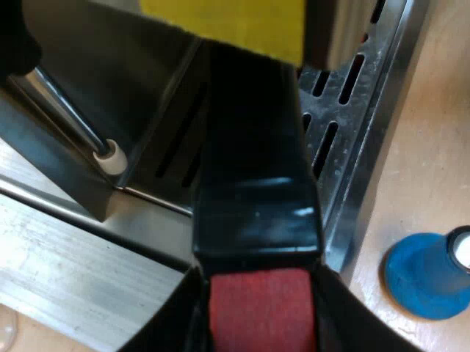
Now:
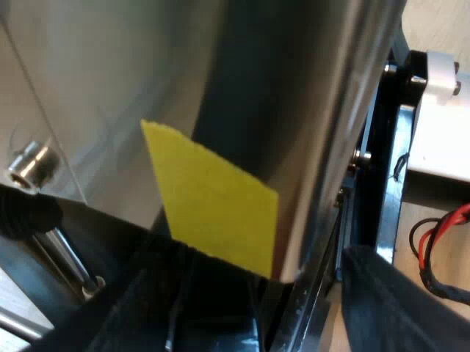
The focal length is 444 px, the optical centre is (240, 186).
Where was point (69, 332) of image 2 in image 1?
on the gripper
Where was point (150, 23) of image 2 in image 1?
out of view
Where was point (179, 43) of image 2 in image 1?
out of view
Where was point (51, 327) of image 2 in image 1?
[70, 198]
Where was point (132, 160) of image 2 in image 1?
out of view
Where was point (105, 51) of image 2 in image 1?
out of view
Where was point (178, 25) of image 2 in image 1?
out of view
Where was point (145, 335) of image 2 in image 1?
on the gripper
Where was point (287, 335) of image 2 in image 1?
[324, 200]
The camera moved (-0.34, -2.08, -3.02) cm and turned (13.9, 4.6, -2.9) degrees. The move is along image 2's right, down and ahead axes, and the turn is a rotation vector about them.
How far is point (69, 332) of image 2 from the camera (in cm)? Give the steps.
Match in image 1: it moves with the camera, so can't triangulate
Depth by eye ≈ 8.0 cm
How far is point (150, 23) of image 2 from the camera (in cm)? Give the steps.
Match in image 1: out of view, so can't triangulate
Depth by eye ≈ 6.2 cm
